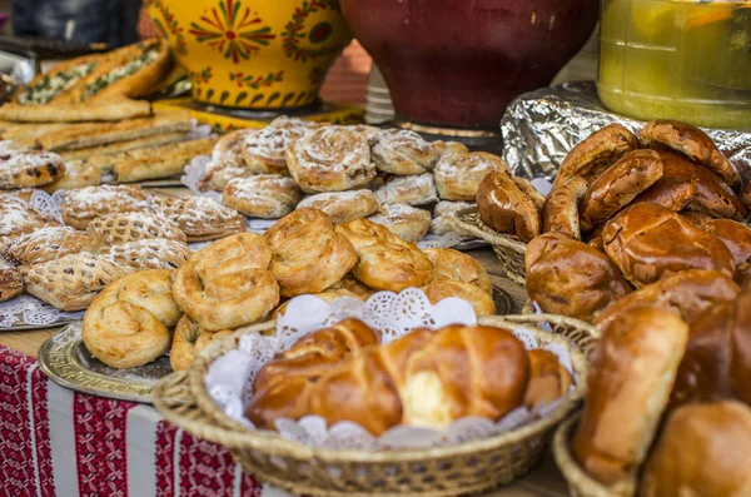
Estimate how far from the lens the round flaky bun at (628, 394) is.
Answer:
I'd estimate 75.2cm.
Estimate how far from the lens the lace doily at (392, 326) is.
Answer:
I'd estimate 96.9cm.
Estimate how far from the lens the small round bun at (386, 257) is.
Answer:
I'd estimate 109.8cm.
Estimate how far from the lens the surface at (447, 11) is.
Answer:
I'd estimate 155.7cm.
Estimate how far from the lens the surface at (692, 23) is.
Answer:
I'd estimate 123.7cm.
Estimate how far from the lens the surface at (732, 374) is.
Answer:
I'd estimate 76.3cm.
